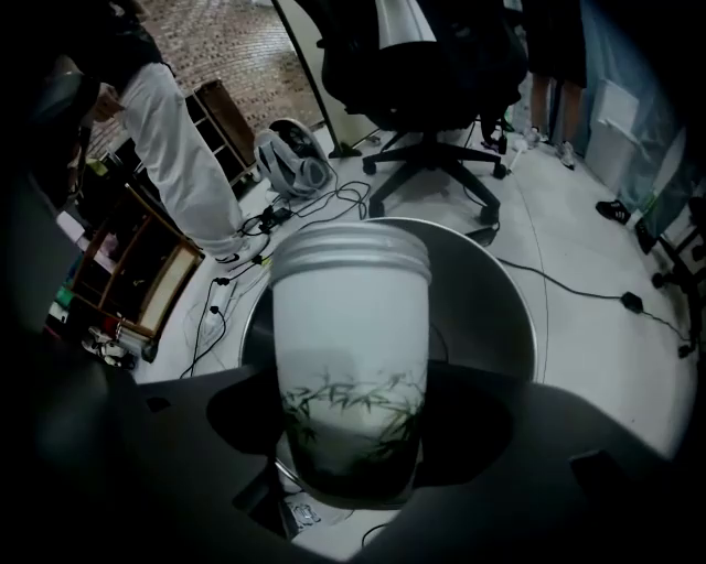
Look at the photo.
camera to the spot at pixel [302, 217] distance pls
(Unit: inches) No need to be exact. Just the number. 28
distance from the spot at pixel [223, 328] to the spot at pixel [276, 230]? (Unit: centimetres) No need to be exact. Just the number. 49
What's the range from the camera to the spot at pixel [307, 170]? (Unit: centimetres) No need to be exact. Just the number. 67
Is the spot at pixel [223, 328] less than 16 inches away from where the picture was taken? no
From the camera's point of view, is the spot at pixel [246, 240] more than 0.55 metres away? yes
